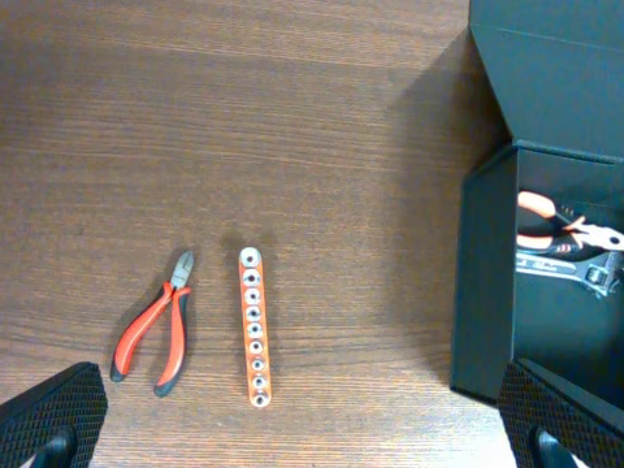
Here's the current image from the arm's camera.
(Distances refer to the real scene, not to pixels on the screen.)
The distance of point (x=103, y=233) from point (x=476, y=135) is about 34.1 centimeters.
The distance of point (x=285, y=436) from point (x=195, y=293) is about 13.1 centimeters.
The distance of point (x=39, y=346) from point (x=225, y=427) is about 15.6 centimeters.
